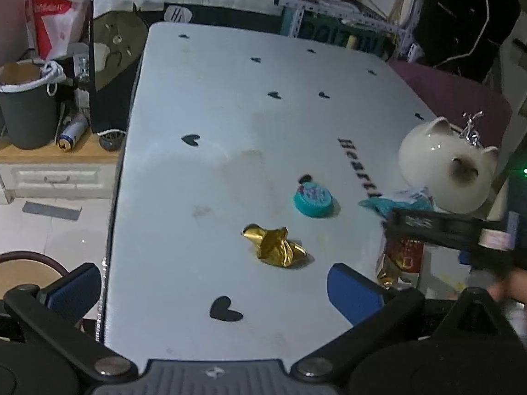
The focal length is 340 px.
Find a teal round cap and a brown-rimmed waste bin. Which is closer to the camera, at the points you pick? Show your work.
Teal round cap: at (314, 200), depth ≈ 40.6 cm
Brown-rimmed waste bin: at (8, 272), depth ≈ 56.8 cm
Compare the depths: 40.6 < 56.8
Closer: teal round cap
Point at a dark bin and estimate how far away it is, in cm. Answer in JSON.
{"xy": [25, 109], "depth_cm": 101.8}
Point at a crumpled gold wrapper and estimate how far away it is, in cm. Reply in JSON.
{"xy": [275, 247], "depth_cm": 35.1}
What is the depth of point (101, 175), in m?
1.238
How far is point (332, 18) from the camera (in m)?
0.936
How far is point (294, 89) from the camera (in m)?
0.652
